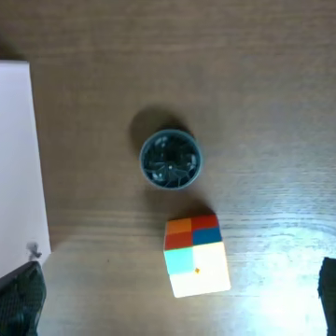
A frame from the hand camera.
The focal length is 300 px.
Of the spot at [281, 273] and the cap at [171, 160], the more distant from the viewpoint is the spot at [281, 273].
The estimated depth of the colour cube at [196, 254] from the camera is 10 inches.
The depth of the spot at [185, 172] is 10 inches.
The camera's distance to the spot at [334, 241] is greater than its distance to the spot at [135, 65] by 2 inches.
